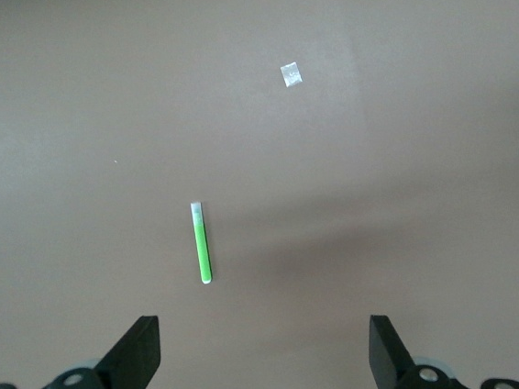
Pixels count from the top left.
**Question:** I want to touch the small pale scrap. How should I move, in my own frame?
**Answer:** Right 1.3 cm / up 19.5 cm / forward 36.7 cm.

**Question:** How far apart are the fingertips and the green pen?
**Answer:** 41.3 cm.

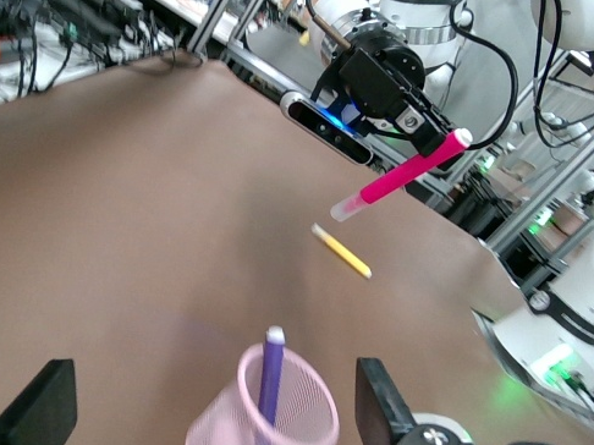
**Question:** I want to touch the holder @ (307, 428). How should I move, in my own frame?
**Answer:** Right 5.3 cm / down 12.5 cm / forward 16.4 cm.

